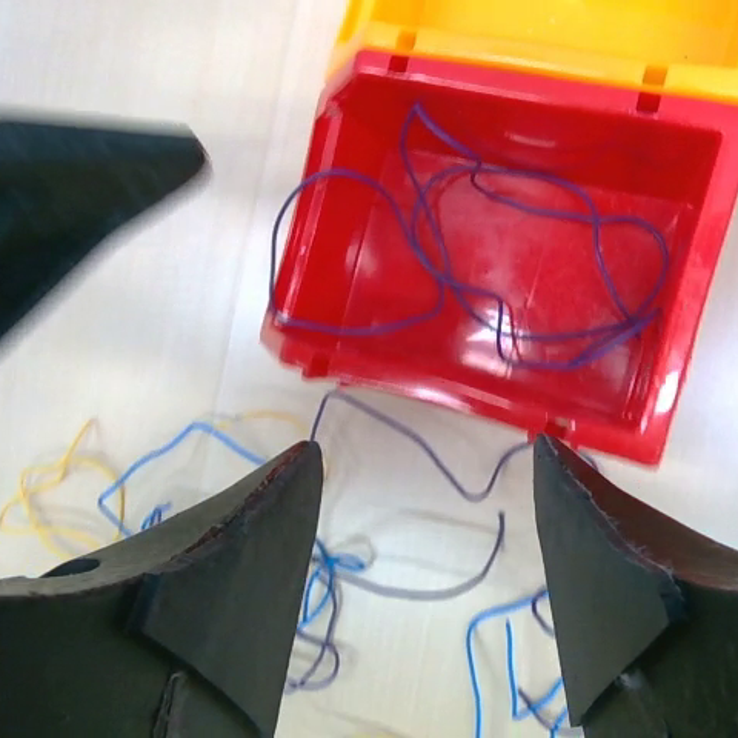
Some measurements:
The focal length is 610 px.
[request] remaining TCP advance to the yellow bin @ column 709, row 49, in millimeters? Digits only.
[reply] 193
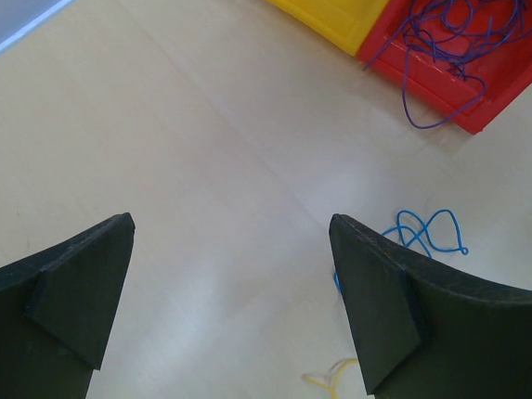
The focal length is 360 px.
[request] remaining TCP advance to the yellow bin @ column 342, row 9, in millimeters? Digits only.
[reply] 220
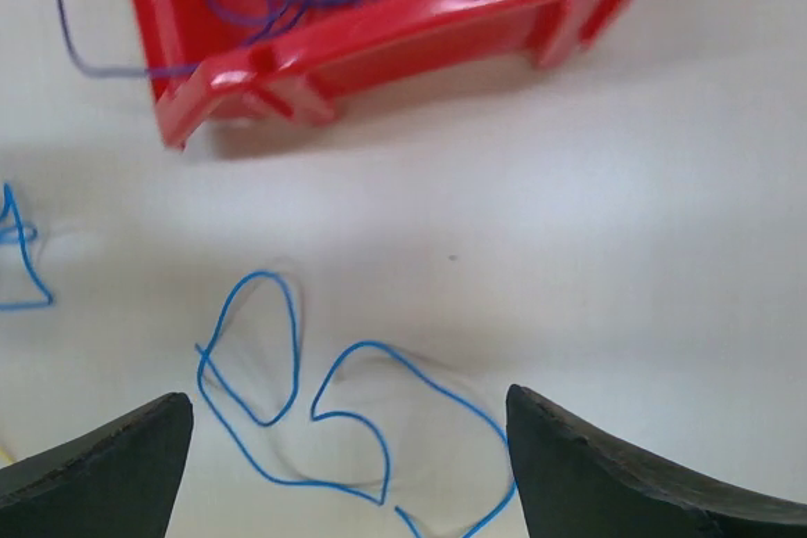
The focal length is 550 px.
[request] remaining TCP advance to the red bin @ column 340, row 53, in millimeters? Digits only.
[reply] 63
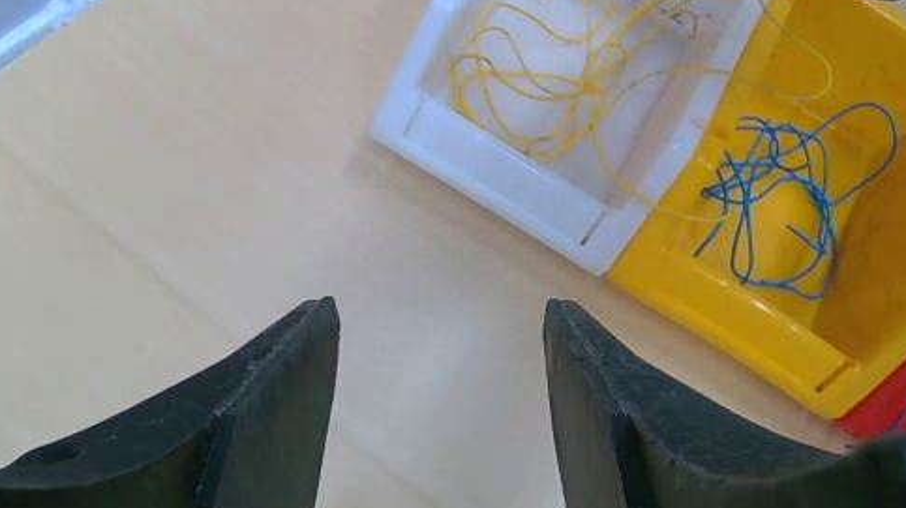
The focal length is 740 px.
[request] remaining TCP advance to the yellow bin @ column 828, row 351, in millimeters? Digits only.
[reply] 73
